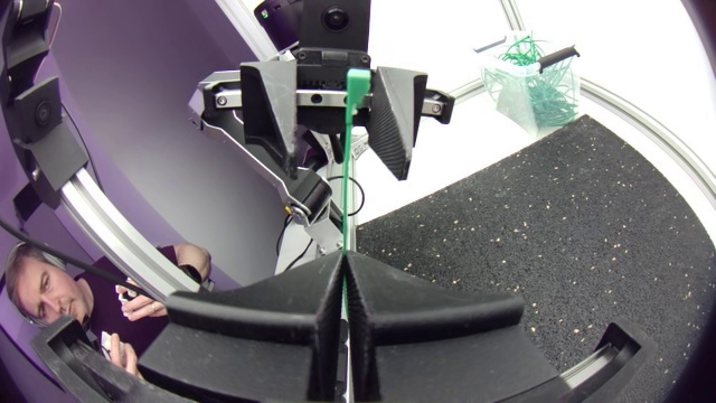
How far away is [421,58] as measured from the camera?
679 millimetres

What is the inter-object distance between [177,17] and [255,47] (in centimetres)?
221.0

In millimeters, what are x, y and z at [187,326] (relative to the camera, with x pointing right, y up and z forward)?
(-31, -27, 37)

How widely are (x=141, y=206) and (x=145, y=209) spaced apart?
3.2 centimetres

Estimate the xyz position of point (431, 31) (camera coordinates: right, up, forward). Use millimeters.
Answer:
(250, 469, 626)

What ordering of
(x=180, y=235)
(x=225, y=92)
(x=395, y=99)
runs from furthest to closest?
(x=180, y=235)
(x=225, y=92)
(x=395, y=99)

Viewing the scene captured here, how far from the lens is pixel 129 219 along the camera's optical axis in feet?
3.038

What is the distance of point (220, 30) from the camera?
2.186 m

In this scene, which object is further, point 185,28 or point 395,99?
point 185,28

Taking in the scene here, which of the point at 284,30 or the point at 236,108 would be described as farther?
the point at 284,30

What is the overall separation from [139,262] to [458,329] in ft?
0.694

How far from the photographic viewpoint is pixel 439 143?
2.001ft

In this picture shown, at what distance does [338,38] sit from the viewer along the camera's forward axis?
15.0 centimetres

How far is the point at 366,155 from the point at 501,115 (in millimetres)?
419

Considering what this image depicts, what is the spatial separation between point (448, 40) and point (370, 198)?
0.537 m

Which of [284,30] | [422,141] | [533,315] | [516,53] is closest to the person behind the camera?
[284,30]

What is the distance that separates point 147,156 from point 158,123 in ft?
0.955

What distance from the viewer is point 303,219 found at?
0.459m

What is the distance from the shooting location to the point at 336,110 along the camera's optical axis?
15.4 centimetres

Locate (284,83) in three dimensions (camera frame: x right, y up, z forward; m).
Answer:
(-0.029, 0.049, 0.109)

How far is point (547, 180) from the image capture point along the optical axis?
333 millimetres

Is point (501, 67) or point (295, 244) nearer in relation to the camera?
point (501, 67)

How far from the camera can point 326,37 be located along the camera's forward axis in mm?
149
